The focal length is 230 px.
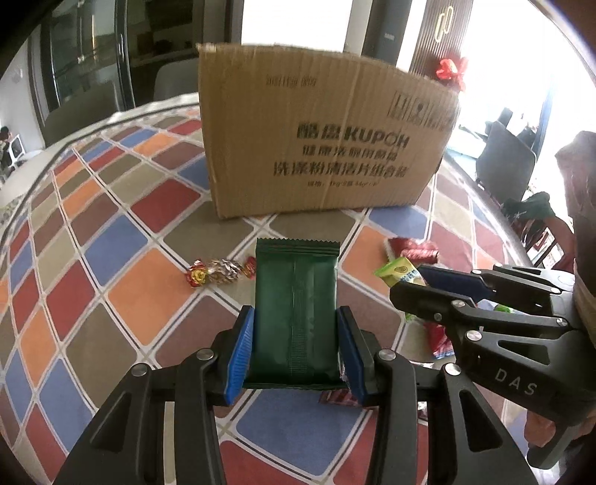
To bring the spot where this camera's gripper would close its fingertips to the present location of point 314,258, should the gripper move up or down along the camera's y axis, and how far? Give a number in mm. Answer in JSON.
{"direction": "up", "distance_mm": 32}

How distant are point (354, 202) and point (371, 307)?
0.11 metres

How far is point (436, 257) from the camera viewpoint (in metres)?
0.19

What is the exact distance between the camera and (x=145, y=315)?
14.7 cm

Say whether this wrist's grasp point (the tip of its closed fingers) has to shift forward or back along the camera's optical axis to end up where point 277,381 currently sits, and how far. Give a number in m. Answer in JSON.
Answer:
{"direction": "back", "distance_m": 0.029}

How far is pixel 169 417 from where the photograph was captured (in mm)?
107

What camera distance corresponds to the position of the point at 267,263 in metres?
0.13

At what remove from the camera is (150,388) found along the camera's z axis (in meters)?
0.06

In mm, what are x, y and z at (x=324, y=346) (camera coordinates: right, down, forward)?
(15, 47, 109)

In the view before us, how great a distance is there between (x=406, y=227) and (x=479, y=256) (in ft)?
0.38

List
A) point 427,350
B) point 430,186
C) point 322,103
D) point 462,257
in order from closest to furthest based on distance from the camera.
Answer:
1. point 322,103
2. point 427,350
3. point 462,257
4. point 430,186

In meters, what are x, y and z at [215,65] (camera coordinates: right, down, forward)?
(-0.047, -0.111, 0.095)

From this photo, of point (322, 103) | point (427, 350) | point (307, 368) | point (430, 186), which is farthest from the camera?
point (430, 186)

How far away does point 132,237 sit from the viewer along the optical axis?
186 mm

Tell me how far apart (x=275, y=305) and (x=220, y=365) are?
0.05 meters

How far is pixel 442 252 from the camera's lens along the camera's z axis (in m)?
0.22

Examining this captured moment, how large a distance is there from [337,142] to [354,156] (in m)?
0.02

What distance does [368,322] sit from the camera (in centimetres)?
16.6

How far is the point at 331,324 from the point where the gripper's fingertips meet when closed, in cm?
2.5

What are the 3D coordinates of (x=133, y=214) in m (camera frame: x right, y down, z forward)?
(-0.177, -0.043, 0.204)

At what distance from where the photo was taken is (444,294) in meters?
0.10

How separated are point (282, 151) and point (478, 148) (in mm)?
3424

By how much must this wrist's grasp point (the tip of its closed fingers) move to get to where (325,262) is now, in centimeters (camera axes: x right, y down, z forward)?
(1.8, -3.0, 0.3)

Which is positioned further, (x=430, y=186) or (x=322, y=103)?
(x=430, y=186)

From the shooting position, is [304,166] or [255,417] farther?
[304,166]

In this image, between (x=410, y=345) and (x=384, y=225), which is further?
(x=384, y=225)

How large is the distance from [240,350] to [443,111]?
0.762 ft
